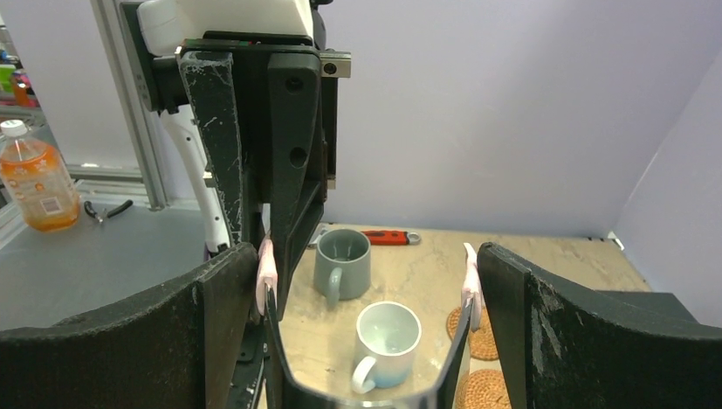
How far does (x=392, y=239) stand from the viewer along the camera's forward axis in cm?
77.6

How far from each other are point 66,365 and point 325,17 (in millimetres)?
679

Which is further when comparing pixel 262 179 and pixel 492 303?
pixel 262 179

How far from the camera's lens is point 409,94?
2.347 ft

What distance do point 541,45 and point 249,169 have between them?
66.4 centimetres

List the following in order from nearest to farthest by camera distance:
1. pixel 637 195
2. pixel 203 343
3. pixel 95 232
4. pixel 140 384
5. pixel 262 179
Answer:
pixel 140 384, pixel 203 343, pixel 262 179, pixel 95 232, pixel 637 195

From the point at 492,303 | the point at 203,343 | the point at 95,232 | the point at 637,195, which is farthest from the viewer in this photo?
the point at 637,195

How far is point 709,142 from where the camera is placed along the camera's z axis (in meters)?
0.659

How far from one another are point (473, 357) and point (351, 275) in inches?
8.95

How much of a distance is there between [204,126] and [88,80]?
846mm

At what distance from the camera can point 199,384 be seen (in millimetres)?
99

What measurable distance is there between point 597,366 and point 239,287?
105 mm

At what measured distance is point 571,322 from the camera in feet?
0.263

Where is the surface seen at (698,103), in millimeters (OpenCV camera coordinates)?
(630, -188, 685)

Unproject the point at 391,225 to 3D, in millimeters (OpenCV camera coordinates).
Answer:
(72, 48, 885)

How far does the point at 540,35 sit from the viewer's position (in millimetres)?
652

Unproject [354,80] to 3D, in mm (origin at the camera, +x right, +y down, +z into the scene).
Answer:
(-11, -228, 703)

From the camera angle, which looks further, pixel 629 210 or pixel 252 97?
pixel 629 210

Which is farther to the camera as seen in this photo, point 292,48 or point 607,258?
point 607,258

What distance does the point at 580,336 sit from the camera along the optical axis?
7.7 centimetres

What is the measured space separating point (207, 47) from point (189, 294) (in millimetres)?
115

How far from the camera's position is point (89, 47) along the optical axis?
2.508ft

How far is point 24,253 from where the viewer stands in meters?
0.689
